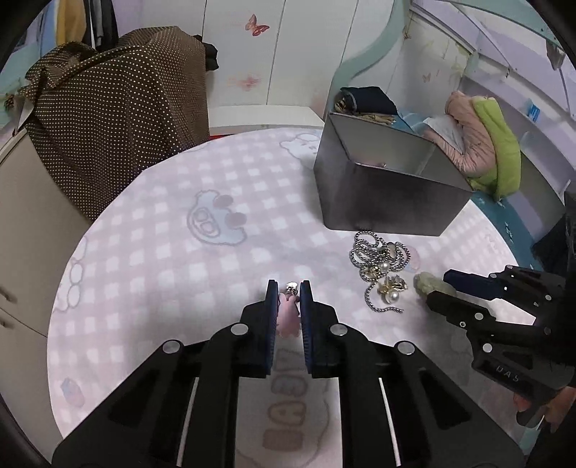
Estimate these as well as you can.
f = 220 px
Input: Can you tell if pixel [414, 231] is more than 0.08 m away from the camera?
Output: yep
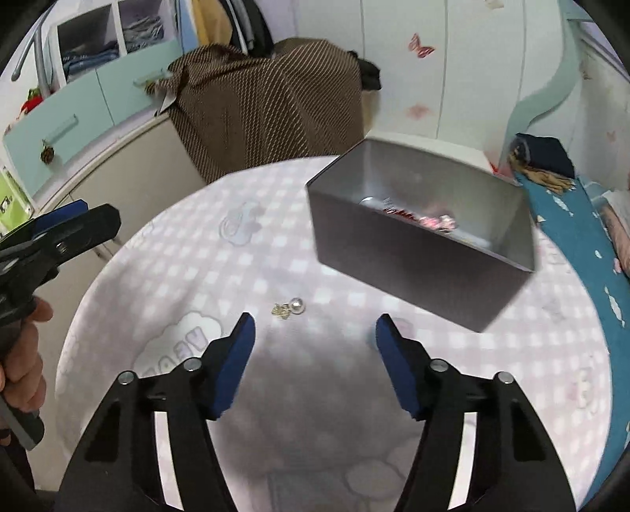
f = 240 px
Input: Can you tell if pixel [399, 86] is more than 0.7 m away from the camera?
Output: yep
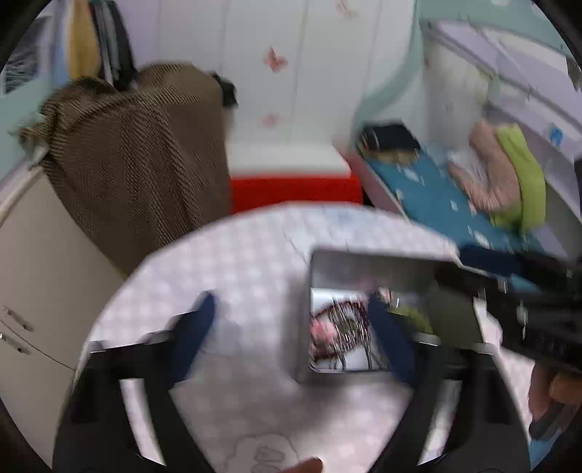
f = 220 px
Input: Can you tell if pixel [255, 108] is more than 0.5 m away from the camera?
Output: yep
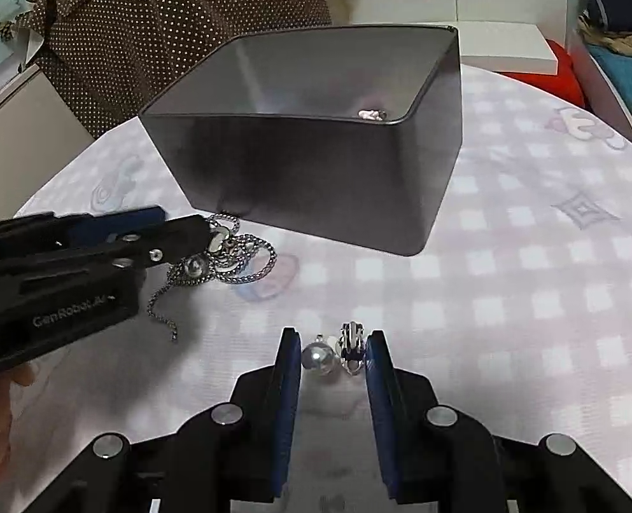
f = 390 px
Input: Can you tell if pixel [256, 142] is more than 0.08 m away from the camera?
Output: yep
